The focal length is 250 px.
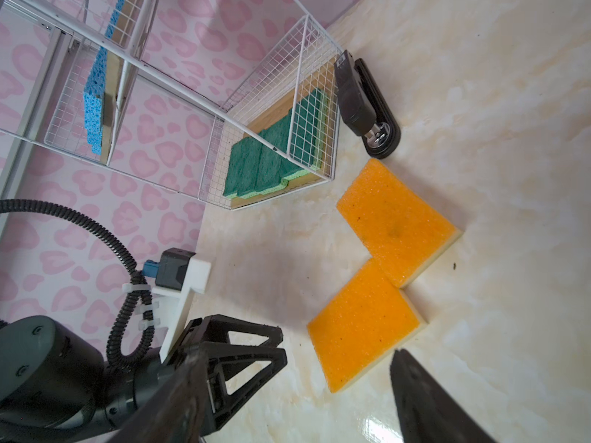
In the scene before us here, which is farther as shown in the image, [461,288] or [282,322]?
[282,322]

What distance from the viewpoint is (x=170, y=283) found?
227mm

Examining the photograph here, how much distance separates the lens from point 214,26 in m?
0.534

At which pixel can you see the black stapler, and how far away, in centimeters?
(361, 102), 24.8 centimeters

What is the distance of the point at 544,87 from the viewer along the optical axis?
0.620 feet

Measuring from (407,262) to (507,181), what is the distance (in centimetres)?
9.5

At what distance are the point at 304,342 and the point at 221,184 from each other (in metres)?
0.475

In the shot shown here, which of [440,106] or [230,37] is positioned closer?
[440,106]

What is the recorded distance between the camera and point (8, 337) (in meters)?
0.177

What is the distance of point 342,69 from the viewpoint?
0.308 metres

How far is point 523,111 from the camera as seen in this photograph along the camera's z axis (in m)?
0.196

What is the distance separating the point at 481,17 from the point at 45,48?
0.856m

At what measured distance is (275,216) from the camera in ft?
1.415

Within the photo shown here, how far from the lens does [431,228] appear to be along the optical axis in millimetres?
210

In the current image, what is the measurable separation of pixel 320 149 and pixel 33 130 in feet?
2.137

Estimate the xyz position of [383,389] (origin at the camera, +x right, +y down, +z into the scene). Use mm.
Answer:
(83, 148, 233)

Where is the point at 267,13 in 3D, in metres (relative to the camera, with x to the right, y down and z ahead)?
(-0.054, -0.375, 0.484)

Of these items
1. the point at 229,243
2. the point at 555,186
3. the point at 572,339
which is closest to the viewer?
the point at 572,339
